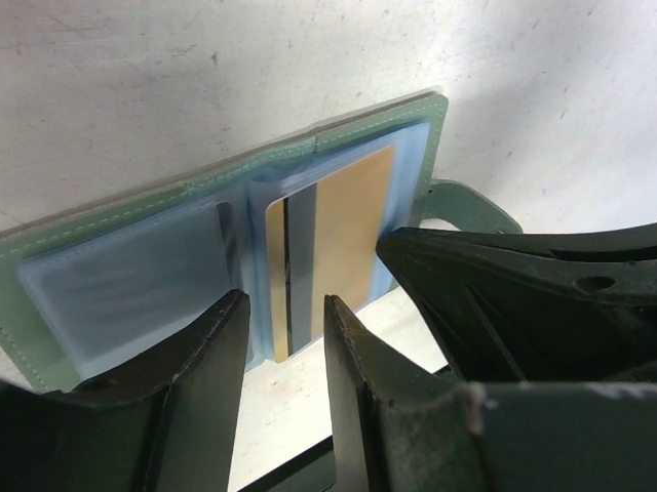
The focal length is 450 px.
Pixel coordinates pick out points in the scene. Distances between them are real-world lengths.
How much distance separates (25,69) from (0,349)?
0.079 meters

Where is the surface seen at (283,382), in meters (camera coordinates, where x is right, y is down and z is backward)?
(-0.024, 0.072, -0.230)

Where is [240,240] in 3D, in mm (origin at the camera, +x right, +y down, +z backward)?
(-29, -2, -143)

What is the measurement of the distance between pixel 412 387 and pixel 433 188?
0.136m

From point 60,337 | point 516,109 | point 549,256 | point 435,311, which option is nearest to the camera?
point 60,337

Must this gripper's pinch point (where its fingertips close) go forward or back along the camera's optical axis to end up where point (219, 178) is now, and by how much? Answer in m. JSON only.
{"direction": "back", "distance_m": 0.023}

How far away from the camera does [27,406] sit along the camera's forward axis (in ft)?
0.114

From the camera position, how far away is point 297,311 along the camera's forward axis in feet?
0.574

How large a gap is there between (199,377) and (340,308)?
0.054 metres

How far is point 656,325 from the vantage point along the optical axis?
0.124 meters

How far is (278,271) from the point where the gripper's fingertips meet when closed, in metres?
0.011

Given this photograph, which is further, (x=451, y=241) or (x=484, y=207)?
(x=484, y=207)

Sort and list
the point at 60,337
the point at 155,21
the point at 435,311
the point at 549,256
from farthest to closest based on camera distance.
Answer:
the point at 435,311
the point at 549,256
the point at 60,337
the point at 155,21

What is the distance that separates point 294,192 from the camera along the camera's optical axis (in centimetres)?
13.6

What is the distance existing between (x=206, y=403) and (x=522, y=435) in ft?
0.224

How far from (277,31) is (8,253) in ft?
0.286

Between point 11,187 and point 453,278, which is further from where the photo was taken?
point 453,278

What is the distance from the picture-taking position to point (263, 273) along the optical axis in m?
0.153

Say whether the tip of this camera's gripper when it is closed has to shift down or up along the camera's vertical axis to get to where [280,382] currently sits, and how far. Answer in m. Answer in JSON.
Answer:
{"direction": "down", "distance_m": 0.052}

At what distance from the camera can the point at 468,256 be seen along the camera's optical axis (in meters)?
0.158

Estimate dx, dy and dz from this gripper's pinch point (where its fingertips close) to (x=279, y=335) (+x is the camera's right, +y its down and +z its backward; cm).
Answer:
(-0.5, 1.7, -2.7)

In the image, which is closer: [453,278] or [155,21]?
[155,21]

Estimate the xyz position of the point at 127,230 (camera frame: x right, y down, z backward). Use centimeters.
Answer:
(-5.4, -0.4, -11.5)

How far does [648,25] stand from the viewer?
0.755 feet

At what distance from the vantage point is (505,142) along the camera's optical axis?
8.53 inches

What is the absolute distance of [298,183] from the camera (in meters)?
0.136

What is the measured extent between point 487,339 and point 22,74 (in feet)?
0.523
